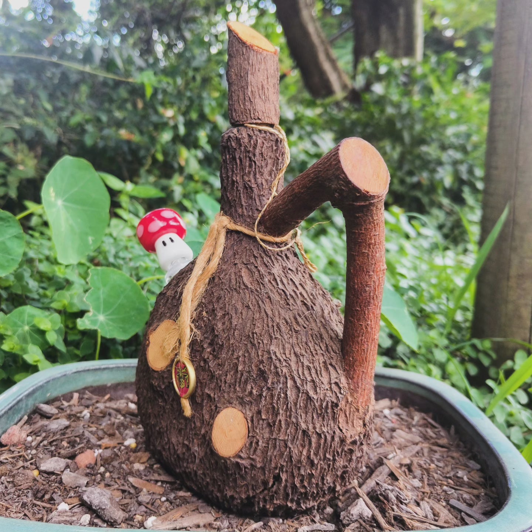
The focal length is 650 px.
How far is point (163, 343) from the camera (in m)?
0.389
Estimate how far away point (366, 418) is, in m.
0.379
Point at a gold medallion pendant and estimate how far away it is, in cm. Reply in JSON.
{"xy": [183, 377], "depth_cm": 37.1}
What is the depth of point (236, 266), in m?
0.385
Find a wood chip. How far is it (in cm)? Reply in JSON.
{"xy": [467, 510], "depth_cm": 38.5}
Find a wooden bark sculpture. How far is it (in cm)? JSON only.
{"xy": [270, 320], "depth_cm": 37.1}
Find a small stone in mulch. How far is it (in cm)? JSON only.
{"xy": [103, 505], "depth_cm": 36.4}
